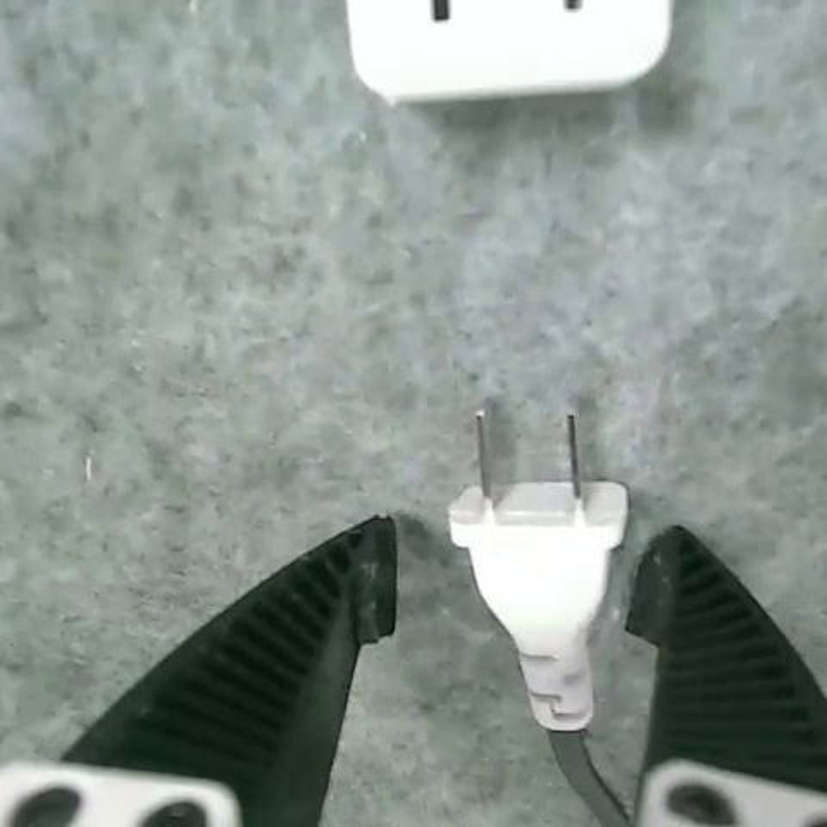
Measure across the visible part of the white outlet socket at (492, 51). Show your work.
Physical span ≈ 3.0 cm
Opposite edges: (352, 51), (664, 51)
Span in pixels = 664 - 352 = 312 px
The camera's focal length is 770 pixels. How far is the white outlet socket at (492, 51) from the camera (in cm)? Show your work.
Depth = focal length × physical span / span in pixels = 770 × 3.0 / 312 = 7.4 cm
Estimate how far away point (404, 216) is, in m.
0.10
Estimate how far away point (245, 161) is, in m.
0.10
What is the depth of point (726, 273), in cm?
10.3
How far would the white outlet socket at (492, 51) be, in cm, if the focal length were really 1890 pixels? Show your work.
Depth = focal length × physical span / span in pixels = 1890 × 3.0 / 312 = 18.2 cm
